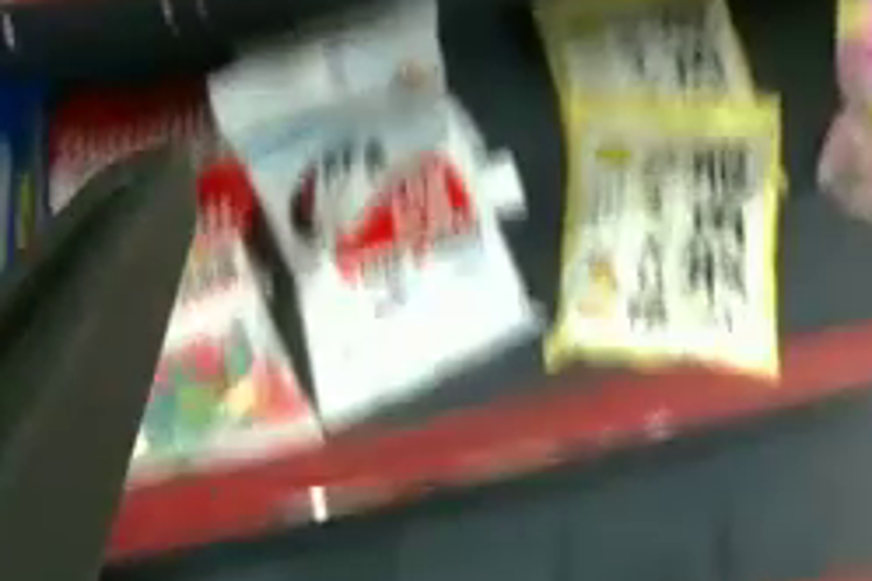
Query: The yellow packet at column 649, row 166 lands on which side, left or right, if the image is flipped side-to-side?
Result: left
Query: After releasing the yellow packet at column 649, row 166, which way in the camera image should the wrist move to get to the white packet at column 344, row 176, right or left?
Result: left
